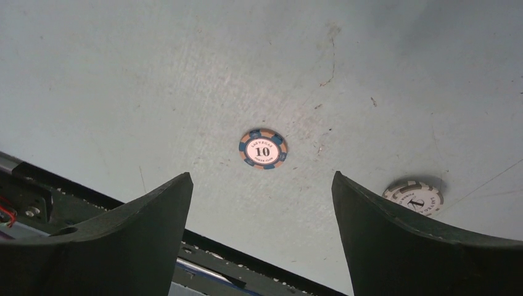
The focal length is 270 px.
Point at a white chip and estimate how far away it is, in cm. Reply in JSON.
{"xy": [414, 197], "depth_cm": 21.7}
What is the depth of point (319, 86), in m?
0.18
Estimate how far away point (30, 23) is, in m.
0.18
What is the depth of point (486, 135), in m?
0.18
